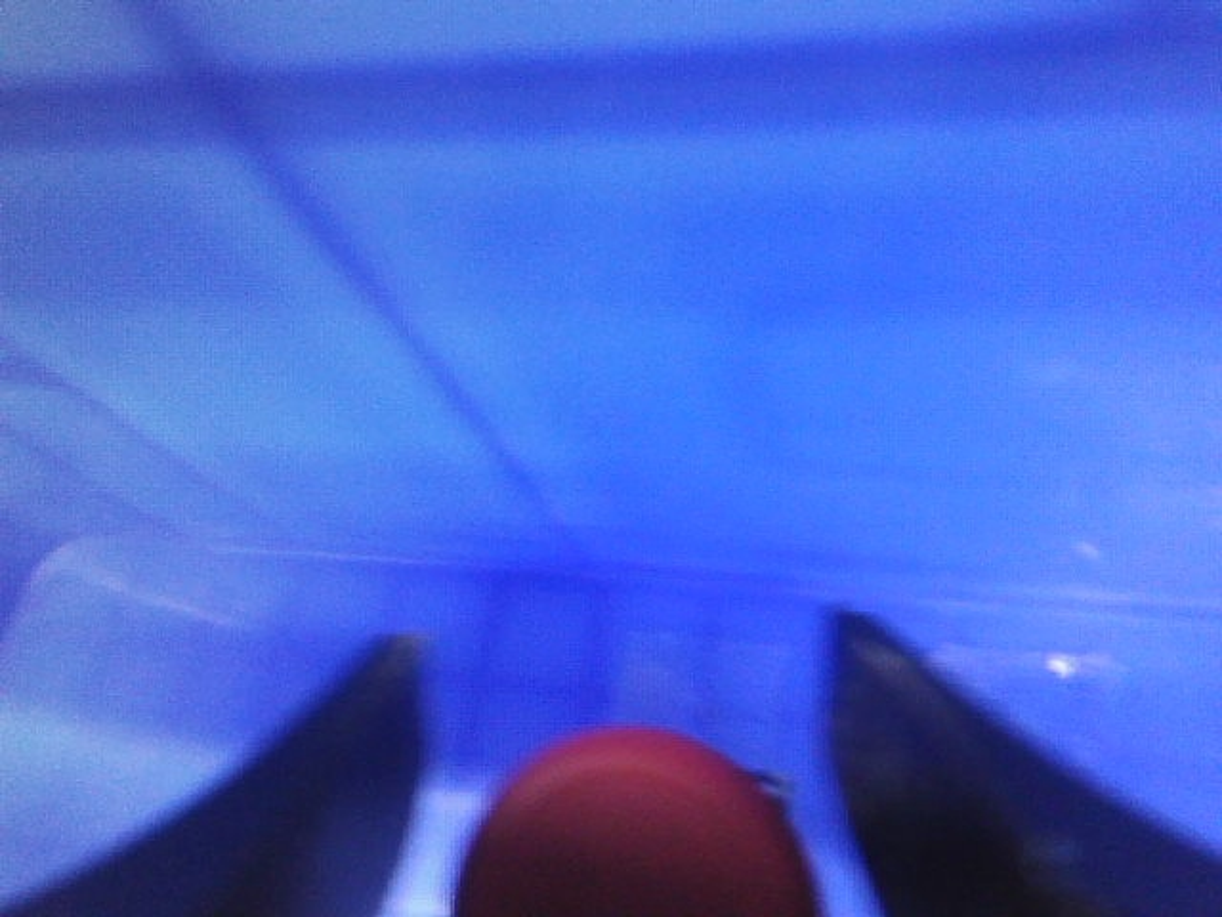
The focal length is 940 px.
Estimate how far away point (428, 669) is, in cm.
19.0
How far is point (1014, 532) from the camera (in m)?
0.142
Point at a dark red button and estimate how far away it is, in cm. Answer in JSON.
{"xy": [640, 831], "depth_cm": 9.6}
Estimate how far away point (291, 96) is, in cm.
8.2
